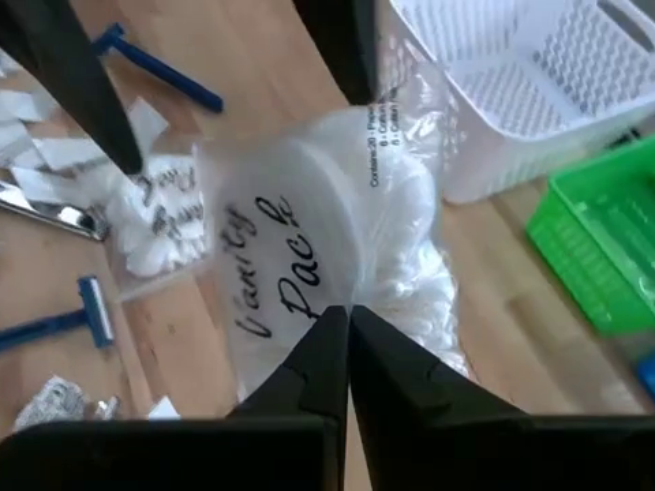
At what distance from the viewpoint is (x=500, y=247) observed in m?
0.322

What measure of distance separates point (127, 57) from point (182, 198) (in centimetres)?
15.6

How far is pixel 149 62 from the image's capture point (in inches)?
13.02

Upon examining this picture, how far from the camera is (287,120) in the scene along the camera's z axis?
1.127 ft

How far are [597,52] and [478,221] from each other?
0.604 ft

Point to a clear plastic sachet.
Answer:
[302, 246]

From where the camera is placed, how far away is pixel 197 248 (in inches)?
10.33

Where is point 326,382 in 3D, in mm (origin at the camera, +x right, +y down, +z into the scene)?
(0, 21, 67)

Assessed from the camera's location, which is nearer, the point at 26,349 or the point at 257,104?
the point at 26,349

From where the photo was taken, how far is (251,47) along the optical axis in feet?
1.233

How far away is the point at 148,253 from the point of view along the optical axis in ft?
0.817

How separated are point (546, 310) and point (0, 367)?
1.086 feet

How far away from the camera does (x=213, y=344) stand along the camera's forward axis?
0.828 ft

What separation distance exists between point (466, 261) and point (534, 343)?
0.068 meters

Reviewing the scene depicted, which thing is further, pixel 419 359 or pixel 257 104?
pixel 257 104

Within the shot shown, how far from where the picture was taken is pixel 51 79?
106 millimetres

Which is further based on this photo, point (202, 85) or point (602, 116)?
point (202, 85)

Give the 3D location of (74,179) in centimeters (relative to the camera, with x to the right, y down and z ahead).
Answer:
(-16.3, -4.3, 27.7)
